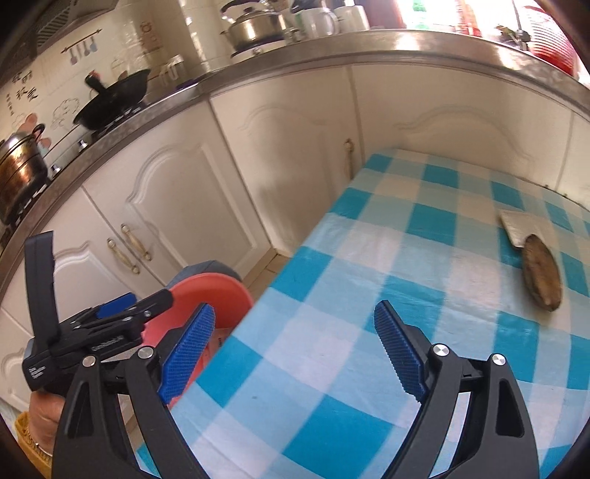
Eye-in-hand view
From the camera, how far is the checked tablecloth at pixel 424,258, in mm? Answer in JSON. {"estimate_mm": 190}
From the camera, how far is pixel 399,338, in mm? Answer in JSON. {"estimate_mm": 82}
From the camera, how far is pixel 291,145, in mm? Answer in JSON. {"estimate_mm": 499}
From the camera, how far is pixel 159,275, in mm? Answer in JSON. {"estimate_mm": 565}
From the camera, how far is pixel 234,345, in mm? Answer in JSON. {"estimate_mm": 175}
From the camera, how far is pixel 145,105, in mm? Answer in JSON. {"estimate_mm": 556}
